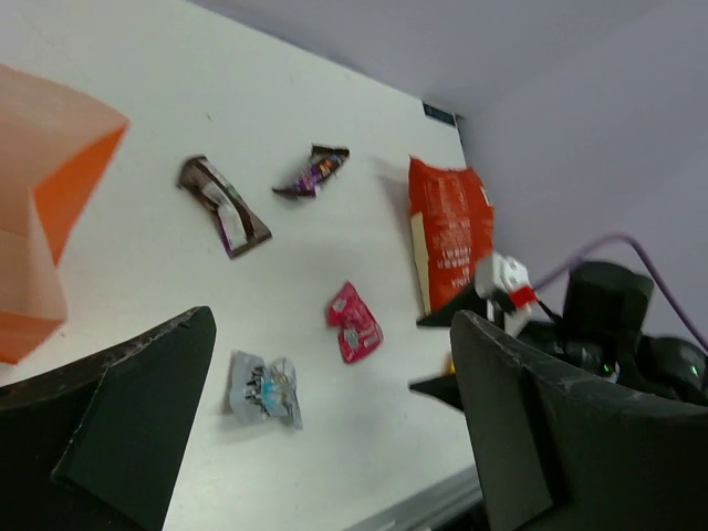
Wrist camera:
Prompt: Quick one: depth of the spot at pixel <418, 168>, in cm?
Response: 69.0cm

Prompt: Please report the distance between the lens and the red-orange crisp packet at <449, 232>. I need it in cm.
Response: 69.1cm

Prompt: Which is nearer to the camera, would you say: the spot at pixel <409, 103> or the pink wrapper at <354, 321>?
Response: The pink wrapper at <354, 321>

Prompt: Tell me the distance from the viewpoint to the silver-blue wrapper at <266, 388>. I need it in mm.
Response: 493mm

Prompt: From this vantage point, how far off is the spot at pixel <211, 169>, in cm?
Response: 51.3cm

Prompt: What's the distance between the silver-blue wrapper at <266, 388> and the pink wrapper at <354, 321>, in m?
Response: 0.159m

